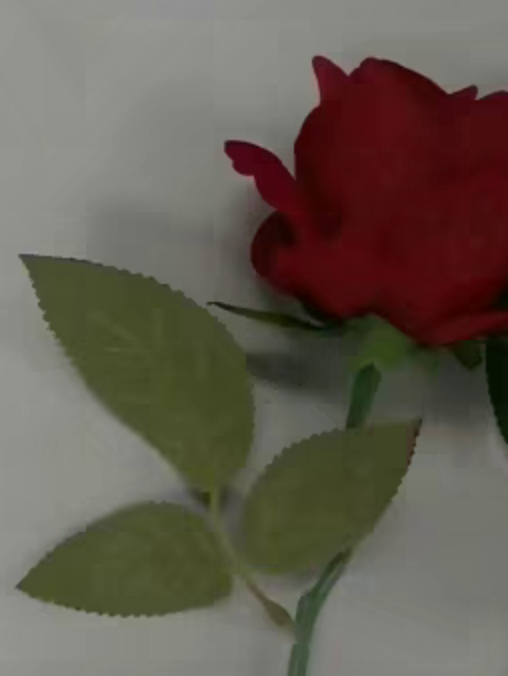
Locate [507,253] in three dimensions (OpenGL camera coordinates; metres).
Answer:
(0.058, 0.019, -0.178)

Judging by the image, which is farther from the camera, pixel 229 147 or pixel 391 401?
pixel 391 401

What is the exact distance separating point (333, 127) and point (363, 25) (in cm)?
6.8

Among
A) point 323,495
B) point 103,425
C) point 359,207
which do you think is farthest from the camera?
point 103,425

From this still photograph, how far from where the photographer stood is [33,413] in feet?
0.700

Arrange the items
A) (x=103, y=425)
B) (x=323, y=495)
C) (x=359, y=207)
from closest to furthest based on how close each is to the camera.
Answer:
(x=359, y=207) → (x=323, y=495) → (x=103, y=425)

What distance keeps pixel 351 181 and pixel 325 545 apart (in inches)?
3.61

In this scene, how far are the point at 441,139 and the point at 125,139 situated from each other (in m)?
0.090

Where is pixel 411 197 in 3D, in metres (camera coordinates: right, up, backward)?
(0.034, 0.030, -0.172)

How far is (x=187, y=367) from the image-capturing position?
0.626ft

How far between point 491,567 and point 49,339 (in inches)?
5.74

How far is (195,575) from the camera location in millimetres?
212

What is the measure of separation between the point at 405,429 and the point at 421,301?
32mm

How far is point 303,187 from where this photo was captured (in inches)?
7.35

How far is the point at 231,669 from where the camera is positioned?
0.717 feet

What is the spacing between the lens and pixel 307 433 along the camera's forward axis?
0.735 feet

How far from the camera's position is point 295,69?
0.227 meters

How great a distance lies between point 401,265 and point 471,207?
20 mm

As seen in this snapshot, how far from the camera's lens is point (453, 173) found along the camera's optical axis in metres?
0.172

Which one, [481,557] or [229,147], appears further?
[481,557]

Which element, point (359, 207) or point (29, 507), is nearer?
point (359, 207)

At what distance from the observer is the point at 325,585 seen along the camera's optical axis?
223 millimetres

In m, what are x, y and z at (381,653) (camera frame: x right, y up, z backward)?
(0.038, -0.094, -0.225)
